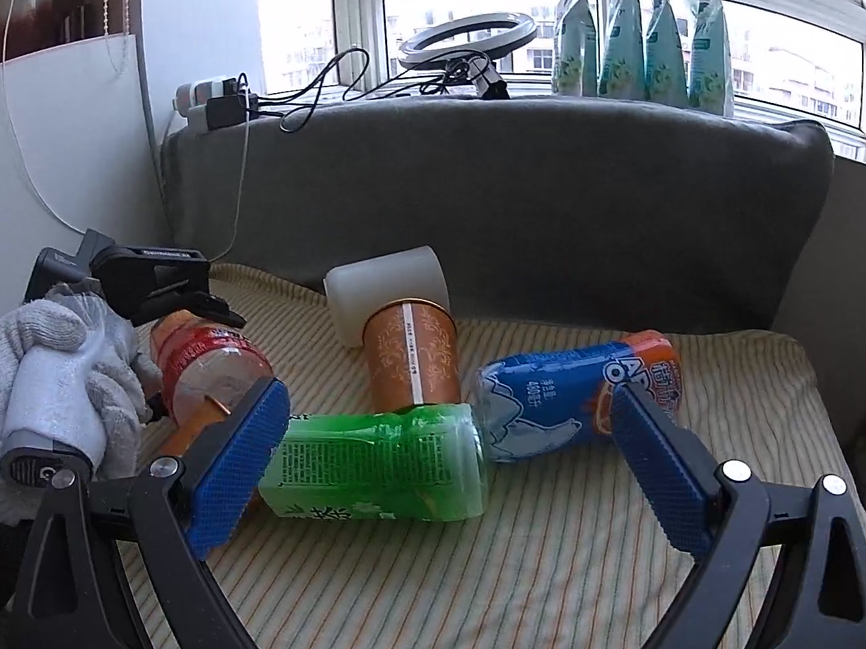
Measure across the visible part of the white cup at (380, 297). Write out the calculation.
True size ≈ 9.5 cm
Endpoints: (330, 312), (444, 279)
Size in the image = √((444 - 330)² + (312 - 279)²) = 119 px
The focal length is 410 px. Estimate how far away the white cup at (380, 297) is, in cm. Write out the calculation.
Depth = focal length × true size / size in the image = 410 × 9.5 / 119 = 32.7 cm
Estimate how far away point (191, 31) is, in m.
0.519
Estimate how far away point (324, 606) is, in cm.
14.8
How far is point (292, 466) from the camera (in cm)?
17.9
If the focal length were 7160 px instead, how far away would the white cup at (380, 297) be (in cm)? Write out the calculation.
Depth = focal length × true size / size in the image = 7160 × 9.5 / 119 = 571.6 cm
